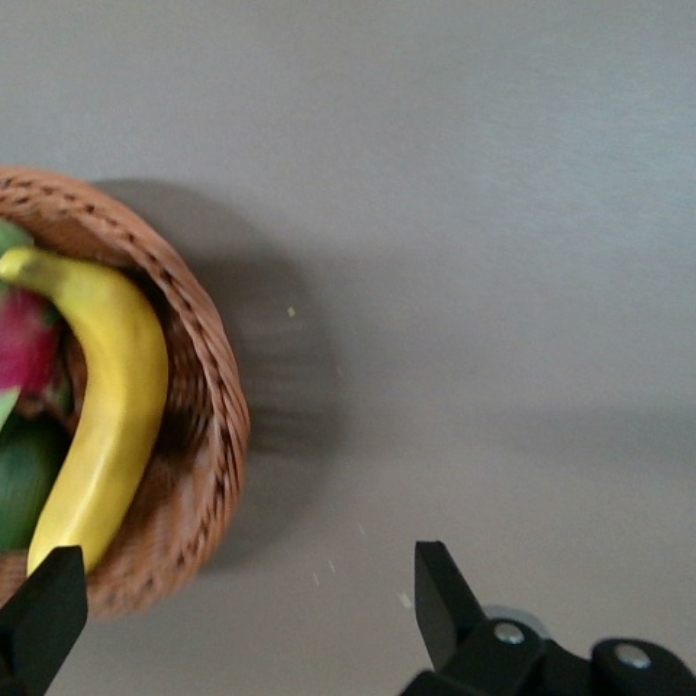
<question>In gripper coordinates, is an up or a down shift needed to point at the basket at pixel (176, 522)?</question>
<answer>down</answer>
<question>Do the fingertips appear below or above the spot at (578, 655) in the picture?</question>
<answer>above</answer>
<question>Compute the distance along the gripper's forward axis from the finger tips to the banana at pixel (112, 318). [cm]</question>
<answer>11.4 cm</answer>
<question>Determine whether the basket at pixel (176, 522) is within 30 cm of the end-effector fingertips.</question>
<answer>yes</answer>
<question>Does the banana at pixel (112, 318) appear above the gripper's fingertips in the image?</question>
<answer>yes</answer>
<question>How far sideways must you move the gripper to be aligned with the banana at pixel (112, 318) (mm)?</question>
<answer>72 mm left</answer>
